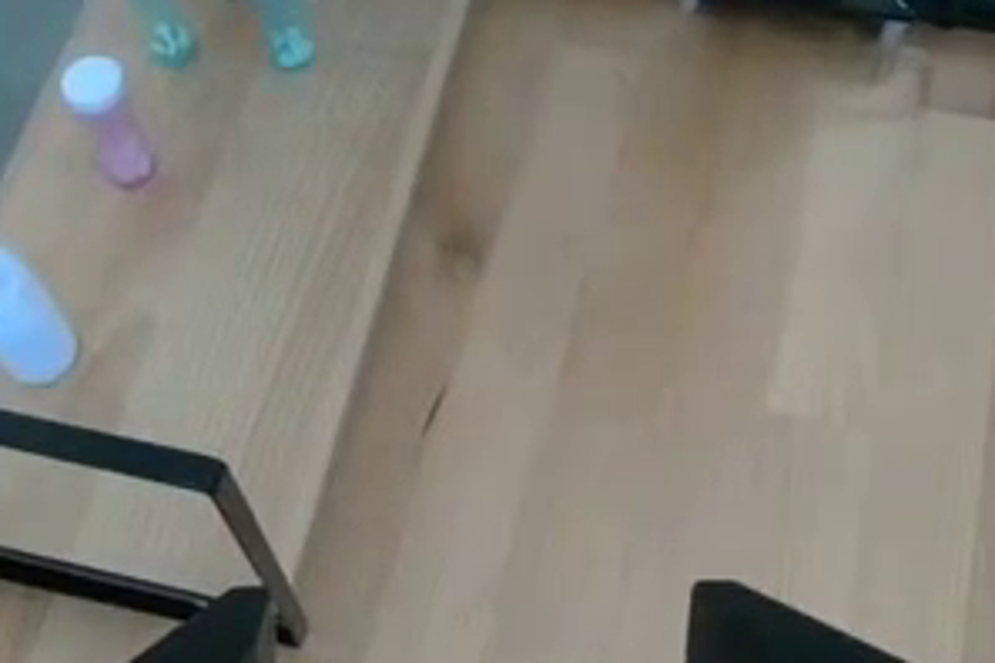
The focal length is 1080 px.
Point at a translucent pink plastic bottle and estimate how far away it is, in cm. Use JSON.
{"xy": [95, 82], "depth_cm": 45.9}
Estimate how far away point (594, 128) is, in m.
0.563
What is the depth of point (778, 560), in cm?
46.3
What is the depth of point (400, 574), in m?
0.474
